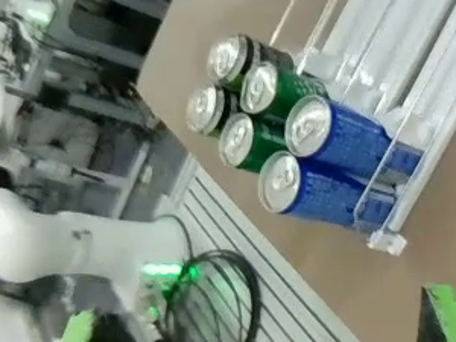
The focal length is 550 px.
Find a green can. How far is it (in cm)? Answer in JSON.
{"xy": [250, 140], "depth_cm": 49.8}
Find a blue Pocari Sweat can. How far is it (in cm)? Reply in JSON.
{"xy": [327, 133], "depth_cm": 43.0}
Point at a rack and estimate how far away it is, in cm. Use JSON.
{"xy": [415, 22], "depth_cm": 55.8}
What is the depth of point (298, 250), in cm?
62.7
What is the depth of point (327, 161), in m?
0.45
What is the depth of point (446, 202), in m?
0.50
